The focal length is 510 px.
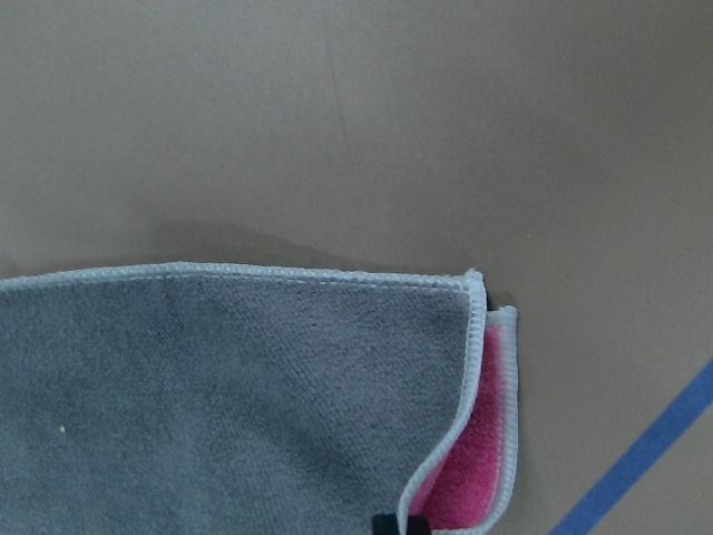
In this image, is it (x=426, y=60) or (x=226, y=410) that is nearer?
(x=426, y=60)

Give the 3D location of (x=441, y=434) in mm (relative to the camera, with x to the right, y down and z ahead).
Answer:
(31, 61, 185)

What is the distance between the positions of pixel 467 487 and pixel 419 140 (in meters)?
0.126

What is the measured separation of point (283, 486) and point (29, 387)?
12.1cm

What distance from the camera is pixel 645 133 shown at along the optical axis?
0.561 feet

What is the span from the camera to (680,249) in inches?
6.83

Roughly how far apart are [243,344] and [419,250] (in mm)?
77

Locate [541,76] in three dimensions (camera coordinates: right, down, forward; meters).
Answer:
(0.063, -0.065, 0.175)

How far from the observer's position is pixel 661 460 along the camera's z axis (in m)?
0.183

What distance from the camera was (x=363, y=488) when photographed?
0.634 feet

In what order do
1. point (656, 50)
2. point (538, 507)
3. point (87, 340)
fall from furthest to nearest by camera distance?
point (87, 340) → point (538, 507) → point (656, 50)

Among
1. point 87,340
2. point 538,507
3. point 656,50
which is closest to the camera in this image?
point 656,50

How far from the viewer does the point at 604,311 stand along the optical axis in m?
0.181

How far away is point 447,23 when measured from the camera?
17.9cm

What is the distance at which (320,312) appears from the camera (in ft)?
0.634

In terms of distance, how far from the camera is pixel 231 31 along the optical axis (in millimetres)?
195

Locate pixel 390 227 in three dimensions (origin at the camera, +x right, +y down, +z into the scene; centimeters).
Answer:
(1.3, -1.4, 19.2)

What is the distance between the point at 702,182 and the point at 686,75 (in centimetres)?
3.5

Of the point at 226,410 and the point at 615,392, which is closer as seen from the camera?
the point at 615,392

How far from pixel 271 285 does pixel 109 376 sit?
8.5cm

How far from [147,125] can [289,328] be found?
100mm

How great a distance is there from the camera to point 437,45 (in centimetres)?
18.1

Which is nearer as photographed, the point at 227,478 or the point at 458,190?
the point at 458,190
